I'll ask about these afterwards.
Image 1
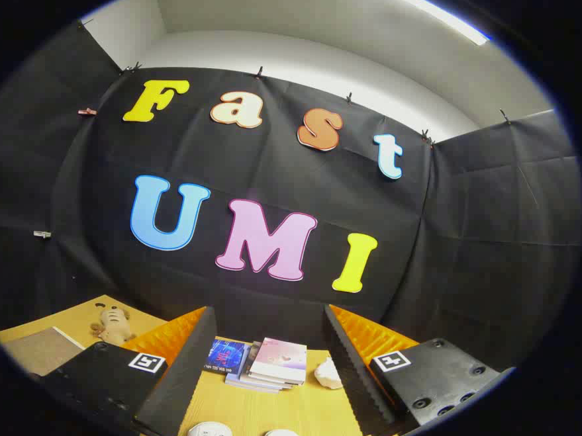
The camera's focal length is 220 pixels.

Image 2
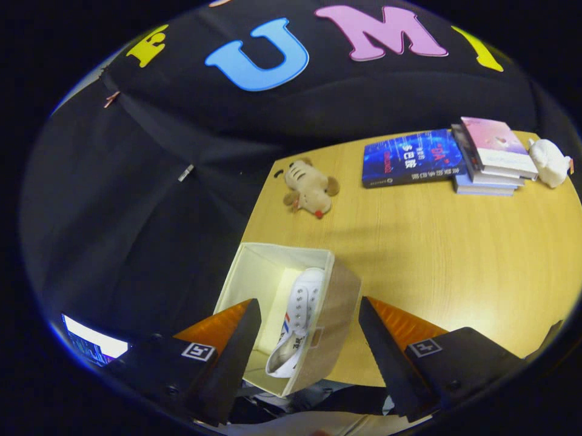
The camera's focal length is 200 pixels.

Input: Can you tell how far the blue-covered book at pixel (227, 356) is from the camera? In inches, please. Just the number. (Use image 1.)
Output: 19.5
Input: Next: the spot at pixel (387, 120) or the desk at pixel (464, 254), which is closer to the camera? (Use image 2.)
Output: desk at pixel (464, 254)
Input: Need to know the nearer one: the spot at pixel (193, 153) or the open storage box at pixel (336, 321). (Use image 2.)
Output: open storage box at pixel (336, 321)
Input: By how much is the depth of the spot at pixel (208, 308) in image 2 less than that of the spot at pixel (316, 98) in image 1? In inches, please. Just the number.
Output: 7.7
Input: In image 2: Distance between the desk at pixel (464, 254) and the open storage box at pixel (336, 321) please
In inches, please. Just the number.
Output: 11.1
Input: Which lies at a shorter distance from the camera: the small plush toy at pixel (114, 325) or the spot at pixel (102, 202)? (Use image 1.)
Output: small plush toy at pixel (114, 325)
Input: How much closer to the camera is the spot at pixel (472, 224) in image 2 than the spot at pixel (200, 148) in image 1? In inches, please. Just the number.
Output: 22.6
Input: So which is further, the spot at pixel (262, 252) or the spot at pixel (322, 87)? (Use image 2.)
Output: spot at pixel (322, 87)
